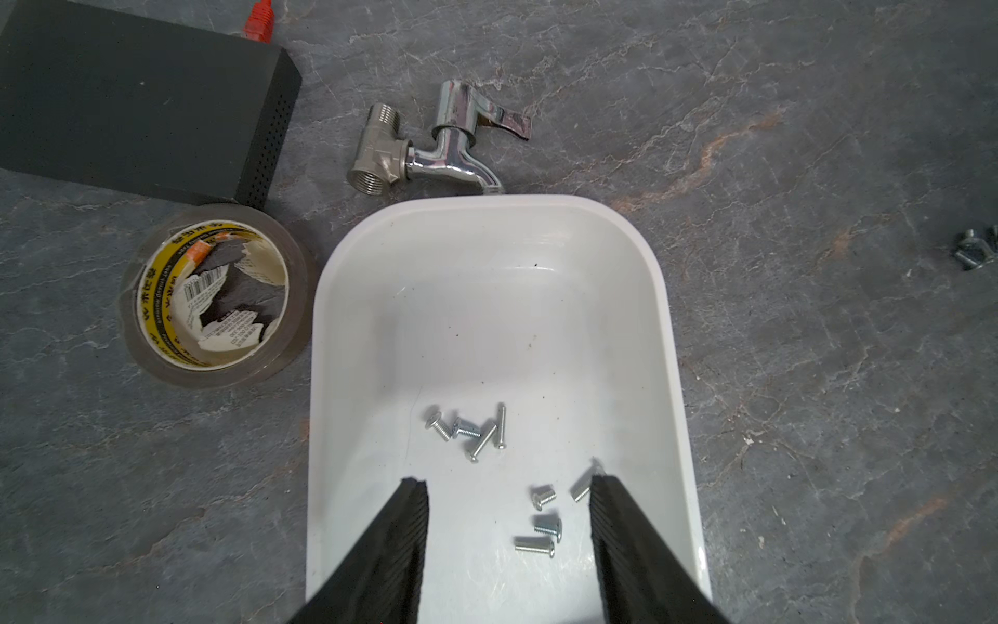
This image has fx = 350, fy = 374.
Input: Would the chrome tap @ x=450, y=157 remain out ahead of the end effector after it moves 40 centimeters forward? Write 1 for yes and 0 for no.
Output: 0
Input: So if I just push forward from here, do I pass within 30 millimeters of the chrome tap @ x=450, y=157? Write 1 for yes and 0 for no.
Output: 0
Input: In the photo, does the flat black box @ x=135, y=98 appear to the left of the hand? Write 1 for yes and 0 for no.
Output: 1
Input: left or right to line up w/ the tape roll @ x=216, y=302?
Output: Left for the tape roll @ x=216, y=302.
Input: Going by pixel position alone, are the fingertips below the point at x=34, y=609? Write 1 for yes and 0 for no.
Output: 0.
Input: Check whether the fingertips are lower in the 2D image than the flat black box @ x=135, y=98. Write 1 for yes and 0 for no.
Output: 1.
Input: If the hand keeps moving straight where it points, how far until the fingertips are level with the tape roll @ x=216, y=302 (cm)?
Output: Something like 12.7 centimeters.
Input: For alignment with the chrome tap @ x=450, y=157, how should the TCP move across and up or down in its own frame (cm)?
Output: It's 3.3 centimeters left and 6.5 centimeters up.
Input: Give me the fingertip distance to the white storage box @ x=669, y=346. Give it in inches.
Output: Roughly 4.2 inches.
